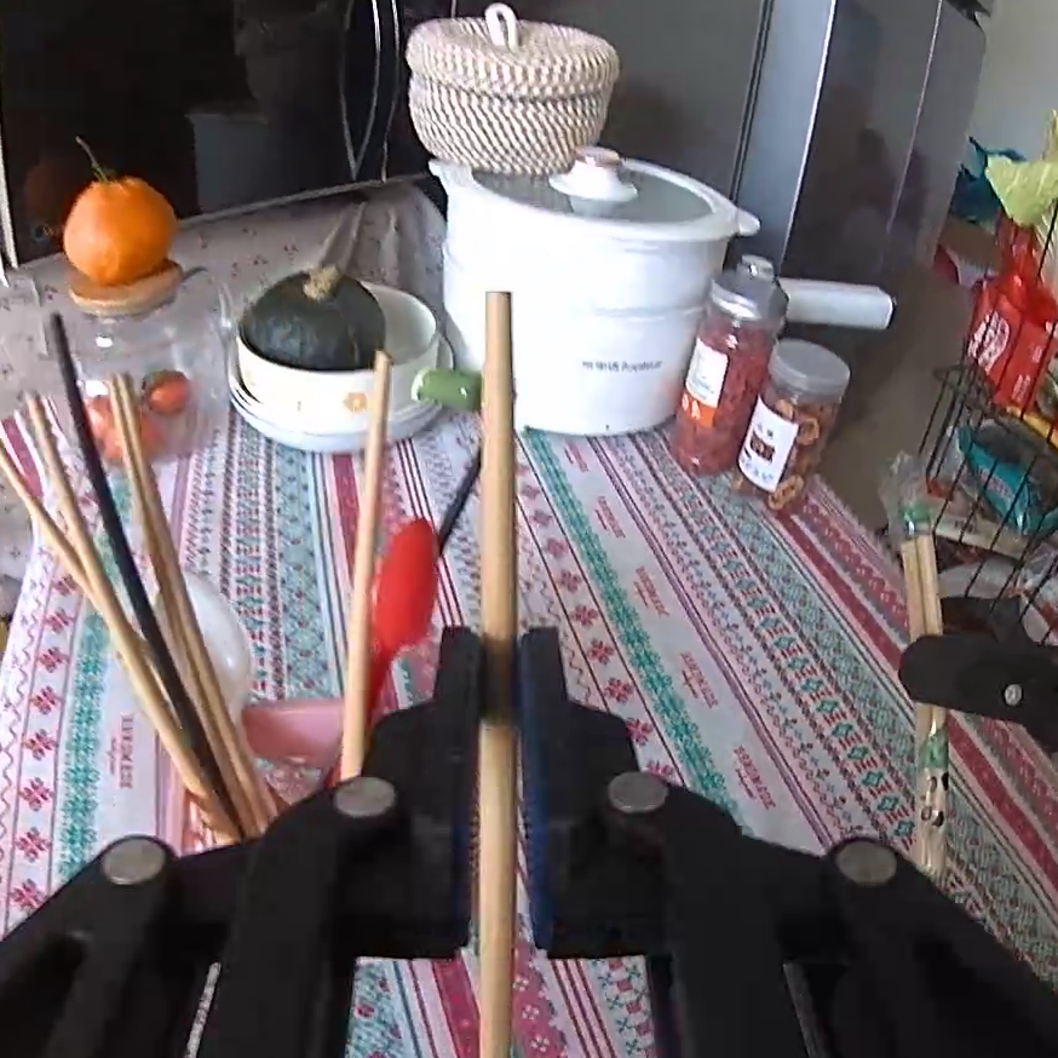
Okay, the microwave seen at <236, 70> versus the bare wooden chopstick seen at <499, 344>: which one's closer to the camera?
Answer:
bare wooden chopstick
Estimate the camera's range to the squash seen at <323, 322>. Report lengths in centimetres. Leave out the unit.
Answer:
49.2
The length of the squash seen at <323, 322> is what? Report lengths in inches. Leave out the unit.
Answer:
4.0
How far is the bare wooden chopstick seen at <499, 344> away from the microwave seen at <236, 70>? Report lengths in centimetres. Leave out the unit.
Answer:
51.9
